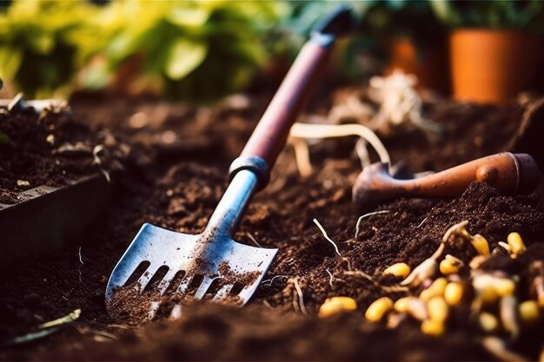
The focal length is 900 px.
Question: Tell me how wide the red wooden handle at (288, 102) is. I need it in inches.
Answer: Looks like 1 inch.

Question: Actual length of the yellow seed at (337, 306), please. I need it in inches.
Answer: Maybe 1 inch.

Question: Pick the larger object: the curved wooden handle at (448, 180) or the garden hand fork at (215, 242).
Answer: The garden hand fork, by longest dimension.

Question: What does the metal fork head at (182, 273) measure lengthwise (inches)?
Answer: Somewhere around 4 inches.

Question: How far does the camera sit from the yellow seed at (337, 306) (inches)?
Answer: Estimated at 21 inches.

